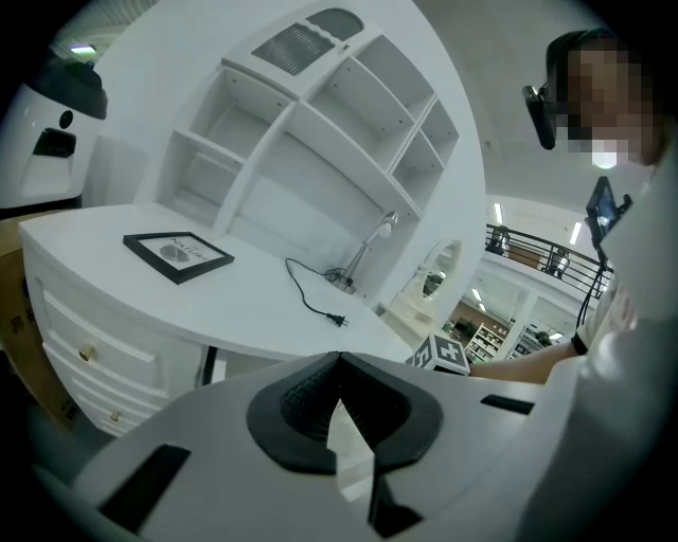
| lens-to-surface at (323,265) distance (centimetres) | 85.3 |
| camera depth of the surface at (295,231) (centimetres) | 72.8 |
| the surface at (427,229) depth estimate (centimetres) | 110.1 |
